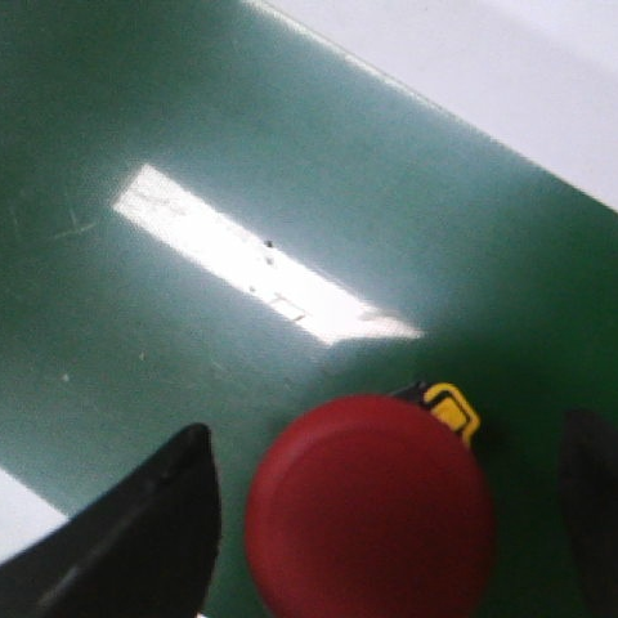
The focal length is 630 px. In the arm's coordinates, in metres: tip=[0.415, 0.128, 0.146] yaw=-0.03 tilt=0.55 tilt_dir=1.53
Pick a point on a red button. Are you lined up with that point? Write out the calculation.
Red button: at (370, 522)
Where the gripper would land: (398, 468)
Gap right in the image ~ -0.006 m
Gap up in the image ~ -0.007 m
Image right, in the arm's axes = (cos(yaw), sin(yaw)) = (cos(-0.03), sin(-0.03)) = (1.000, -0.030)
Image up, in the arm's axes = (-sin(yaw), cos(yaw)) = (0.030, 1.000)
Move = gap right * image right + gap up * image up = -0.006 * (1.000, -0.030) + (-0.007) * (0.030, 1.000) = (-0.006, -0.007) m
Target = tip + move = (0.415, 0.128) + (-0.006, -0.007) = (0.409, 0.121) m
Length of the move = sqrt((-0.006)**2 + (-0.007)**2) = 0.009 m
Lined up (within 0.02 m)? 0.009 < 0.02, so yes
